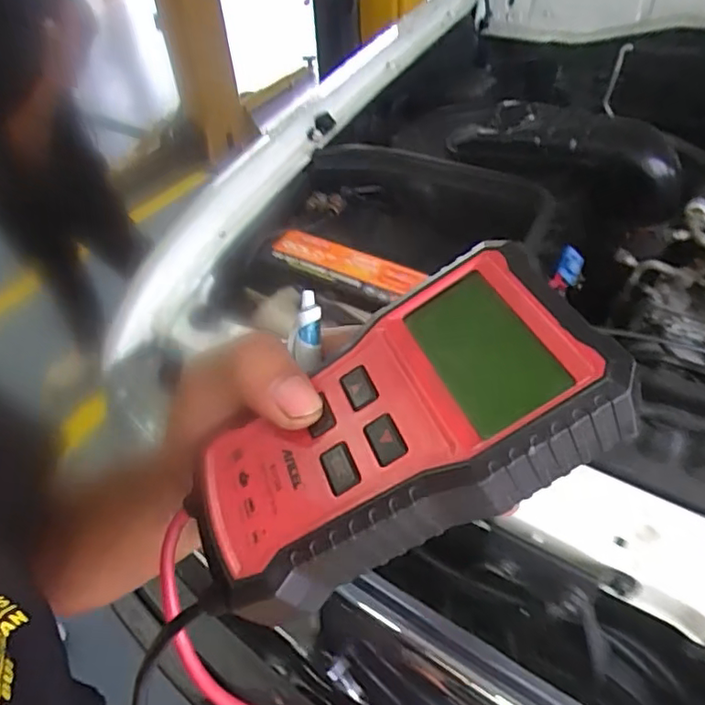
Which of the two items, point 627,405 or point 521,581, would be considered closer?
point 627,405

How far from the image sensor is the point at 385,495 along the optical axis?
177 mm

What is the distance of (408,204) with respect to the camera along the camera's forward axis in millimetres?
778

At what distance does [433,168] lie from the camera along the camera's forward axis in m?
0.74

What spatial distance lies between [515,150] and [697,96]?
580mm

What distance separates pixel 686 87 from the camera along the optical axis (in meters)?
1.10

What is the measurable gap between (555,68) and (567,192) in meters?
0.54

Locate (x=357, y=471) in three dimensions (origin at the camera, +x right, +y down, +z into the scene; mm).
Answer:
(2, 38, 187)

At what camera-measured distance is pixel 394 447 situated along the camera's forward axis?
186 mm

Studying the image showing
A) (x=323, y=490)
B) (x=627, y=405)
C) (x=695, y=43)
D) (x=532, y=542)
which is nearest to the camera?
(x=627, y=405)

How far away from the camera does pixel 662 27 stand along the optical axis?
105.5 centimetres

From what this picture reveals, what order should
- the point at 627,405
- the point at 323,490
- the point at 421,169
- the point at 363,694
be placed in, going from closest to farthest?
the point at 627,405 < the point at 323,490 < the point at 363,694 < the point at 421,169

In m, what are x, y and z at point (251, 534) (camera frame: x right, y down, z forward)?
(-0.033, 0.059, 0.191)

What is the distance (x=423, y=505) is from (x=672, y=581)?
39.2 centimetres

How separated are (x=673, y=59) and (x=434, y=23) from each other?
18.03 inches

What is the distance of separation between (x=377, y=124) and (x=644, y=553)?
2.696ft

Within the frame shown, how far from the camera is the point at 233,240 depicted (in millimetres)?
759

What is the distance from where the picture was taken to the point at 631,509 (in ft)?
1.60

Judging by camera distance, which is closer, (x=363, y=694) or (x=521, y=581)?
(x=521, y=581)

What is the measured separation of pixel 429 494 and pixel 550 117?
0.80 meters

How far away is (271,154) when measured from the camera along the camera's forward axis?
2.621 ft

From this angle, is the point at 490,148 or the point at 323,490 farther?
the point at 490,148

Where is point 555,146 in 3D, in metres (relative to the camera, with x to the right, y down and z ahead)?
(0.268, -0.271, 0.767)
